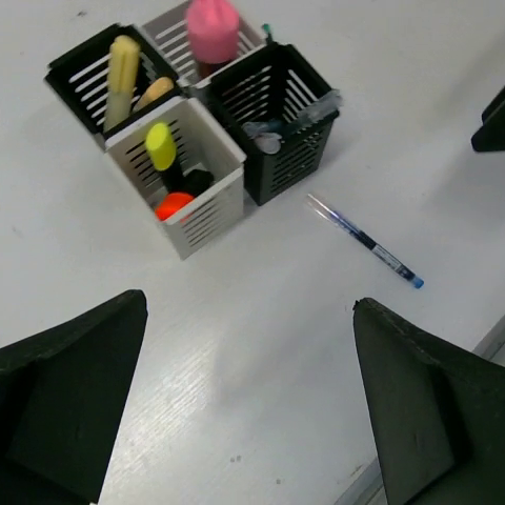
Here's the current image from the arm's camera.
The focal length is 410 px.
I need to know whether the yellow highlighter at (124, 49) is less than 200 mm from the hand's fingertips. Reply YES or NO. NO.
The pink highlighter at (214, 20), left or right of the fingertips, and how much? Probably 35 mm to the left.
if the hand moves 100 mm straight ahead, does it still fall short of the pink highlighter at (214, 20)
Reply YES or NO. YES.
